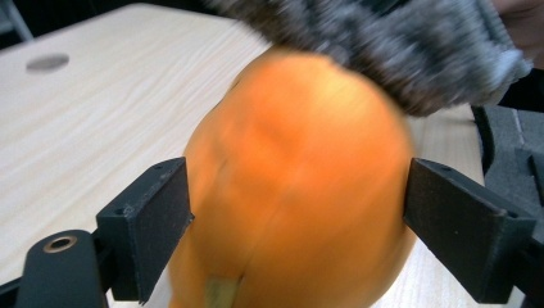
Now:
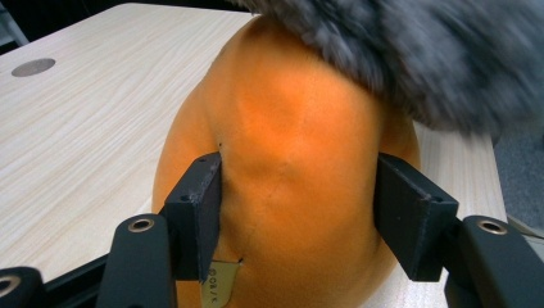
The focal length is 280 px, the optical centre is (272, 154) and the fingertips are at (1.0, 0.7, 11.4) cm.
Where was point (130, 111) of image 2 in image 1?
[145, 113]
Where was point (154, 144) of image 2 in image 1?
[169, 148]
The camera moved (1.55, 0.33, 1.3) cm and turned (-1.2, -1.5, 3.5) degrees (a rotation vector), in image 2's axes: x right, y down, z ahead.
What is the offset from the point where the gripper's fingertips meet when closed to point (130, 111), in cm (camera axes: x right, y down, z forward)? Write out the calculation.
In image 1: (145, 113)
Lens distortion: small
Without the rotation = (145, 113) rotated by (1.2, 1.5, -3.5) degrees = (151, 115)
Parallax in x = 151 − 130 = 21 px
Pixels from centre = 151 − 272 = -121 px
Depth = (focal length × move right − pixels from centre × move ahead) ÷ parallax = (280 × 1.55 − (-121) × 1.3) ÷ 21 = (434 − (-157.3)) ÷ 21 = 591.3 ÷ 21 = 28.2 cm
Right of the camera ≈ -14.5 cm
Down from the camera ≈ -4.4 cm
From the fingertips = (right, down, depth) − fingertips = (-14.5, -4.4, 28.2) − (1.0, 0.7, 11.4) = (-15.5, -5.1, 16.8) cm
Between the fingers? no
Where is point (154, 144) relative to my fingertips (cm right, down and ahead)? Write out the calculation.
In image 1: (169, 148)
Lens distortion: small
Without the rotation = (169, 148) rotated by (1.2, 1.5, -3.5) degrees = (177, 148)
Parallax in x = 177 − 154 = 23 px
Pixels from centre = 177 − 272 = -95 px
Depth = (focal length × move right − pixels from centre × move ahead) ÷ parallax = (280 × 1.55 − (-95) × 1.3) ÷ 23 = (434 − (-123.5)) ÷ 23 = 557.5 ÷ 23 = 24.2 cm
Right of the camera = (x − centre x) × depth ÷ focal length = (154 − 272) × 24.2 ÷ 280 = -10.2 cm
Down from the camera = (y − centre y) × depth ÷ focal length = (144 − 154) × 24.2 ÷ 280 = -0.9 cm
From the fingertips = (right, down, depth) − fingertips = (-10.2, -0.9, 24.2) − (1.0, 0.7, 11.4) = (-11.2, -1.6, 12.8) cm
Between the fingers? no
